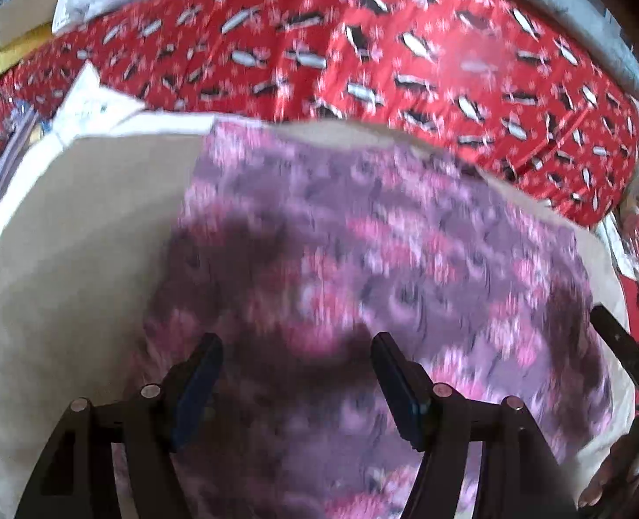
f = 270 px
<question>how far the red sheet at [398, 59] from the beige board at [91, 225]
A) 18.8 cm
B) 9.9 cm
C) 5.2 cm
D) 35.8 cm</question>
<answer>D)</answer>
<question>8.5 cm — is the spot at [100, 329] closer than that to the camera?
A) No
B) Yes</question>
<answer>A)</answer>
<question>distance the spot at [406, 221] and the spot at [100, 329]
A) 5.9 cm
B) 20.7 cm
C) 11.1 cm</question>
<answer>B)</answer>
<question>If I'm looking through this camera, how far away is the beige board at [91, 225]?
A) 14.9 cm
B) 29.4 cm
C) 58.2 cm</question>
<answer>A)</answer>
